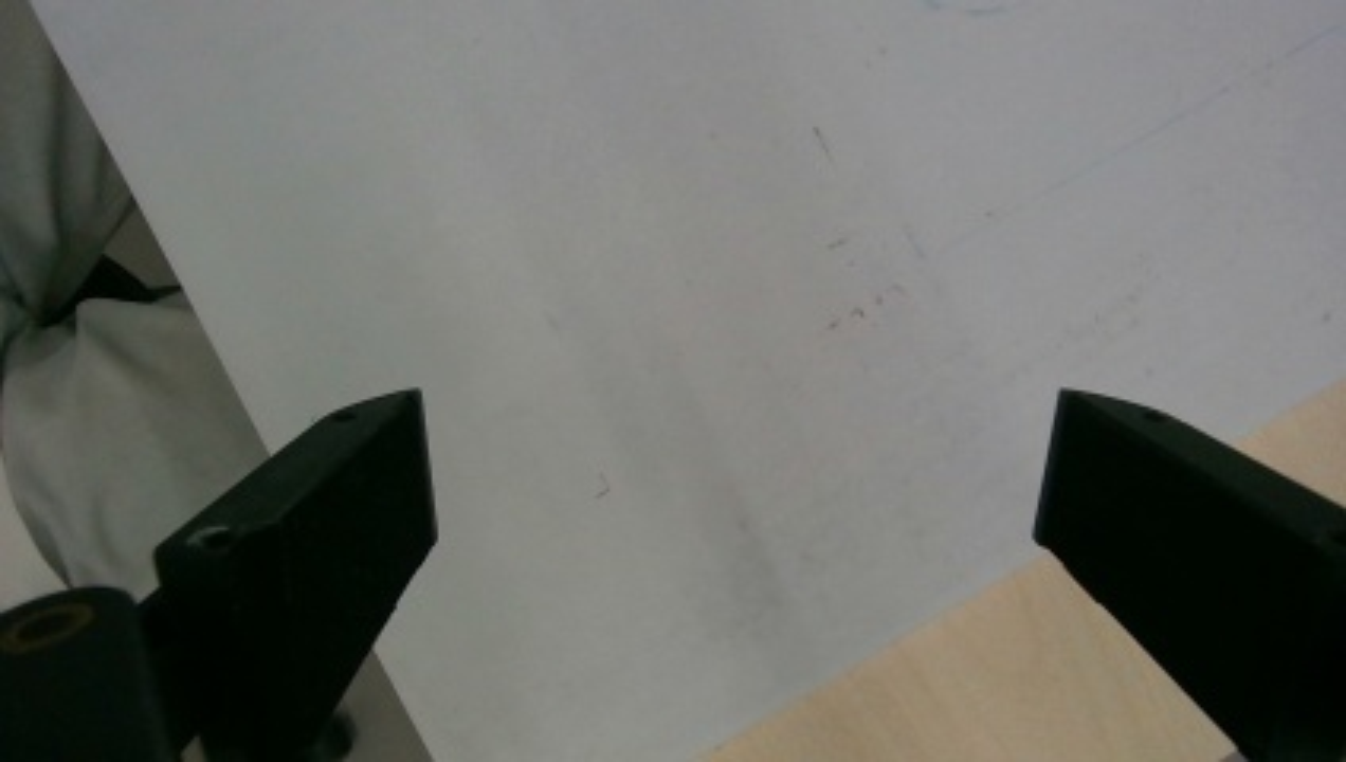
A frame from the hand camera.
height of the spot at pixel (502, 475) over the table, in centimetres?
0.0
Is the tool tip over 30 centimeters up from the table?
No
